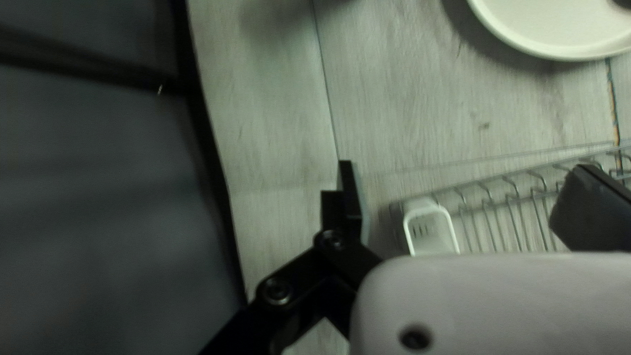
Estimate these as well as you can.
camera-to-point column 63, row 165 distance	15 inches
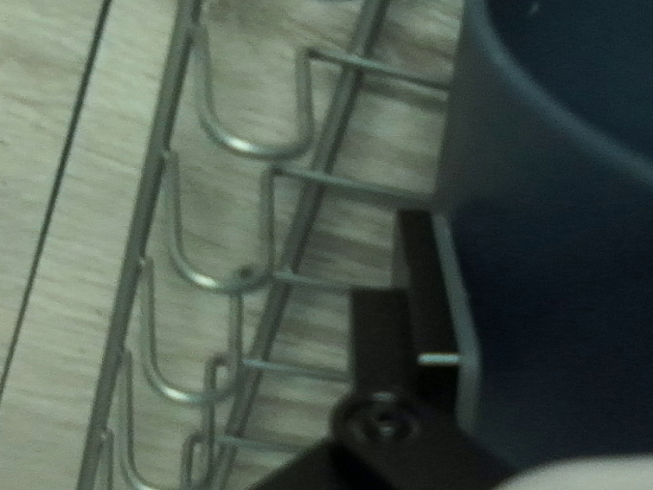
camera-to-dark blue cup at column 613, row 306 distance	4 inches
